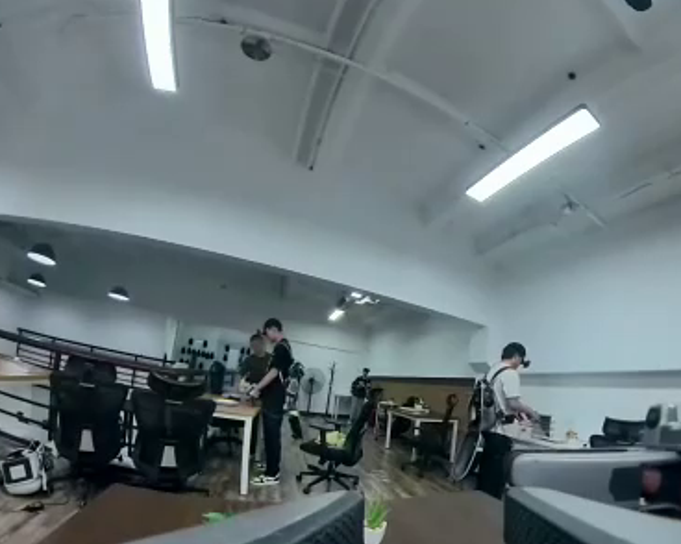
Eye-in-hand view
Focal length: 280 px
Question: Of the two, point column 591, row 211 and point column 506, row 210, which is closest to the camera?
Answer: point column 591, row 211

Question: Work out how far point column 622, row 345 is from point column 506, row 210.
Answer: 2.00 metres

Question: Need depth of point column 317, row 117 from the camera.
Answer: 2.78 metres

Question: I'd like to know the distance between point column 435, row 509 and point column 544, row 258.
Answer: 3.32 metres

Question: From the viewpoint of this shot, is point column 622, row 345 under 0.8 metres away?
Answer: nope

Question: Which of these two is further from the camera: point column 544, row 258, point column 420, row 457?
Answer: point column 420, row 457

